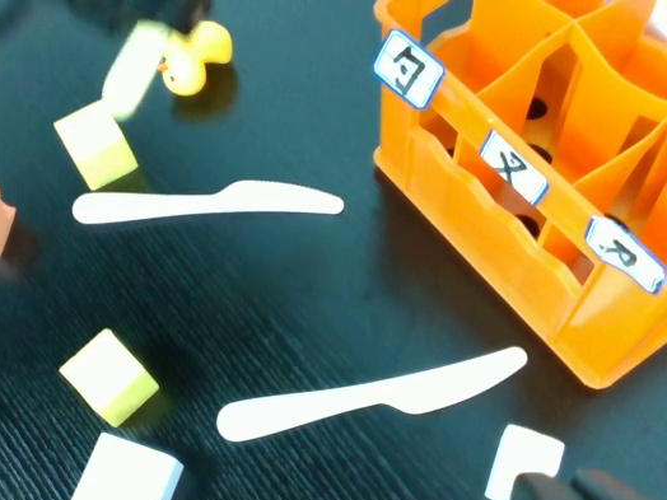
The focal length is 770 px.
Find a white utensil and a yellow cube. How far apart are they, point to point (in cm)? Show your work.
White utensil: at (419, 393), depth ≈ 42.7 cm
Yellow cube: at (111, 381), depth ≈ 41.9 cm
Difference in the image plane ≈ 16.9 cm
Depth difference = 42.7 - 41.9 = 0.8 cm
Total distance = √(difference in the image plane² + depth difference²) = √(16.9² + 0.8²) = 16.9 cm
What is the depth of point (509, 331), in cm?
43.6
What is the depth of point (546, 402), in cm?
41.8
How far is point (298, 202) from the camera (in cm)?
48.6
